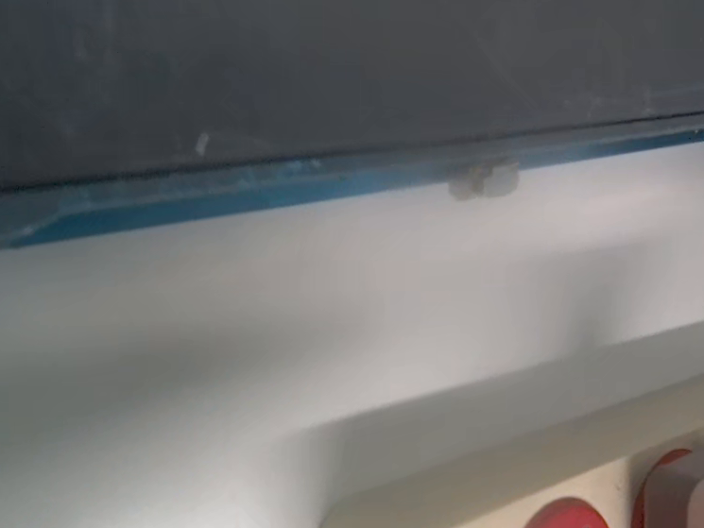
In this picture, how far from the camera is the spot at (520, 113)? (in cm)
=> Approximately 11.6 cm.
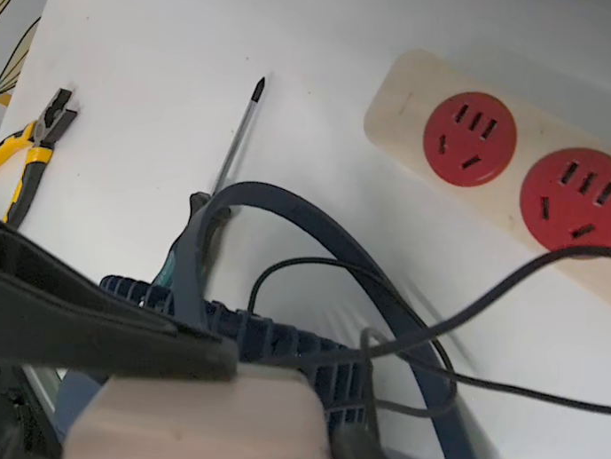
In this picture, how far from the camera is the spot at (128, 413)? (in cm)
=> Approximately 9.3 cm.
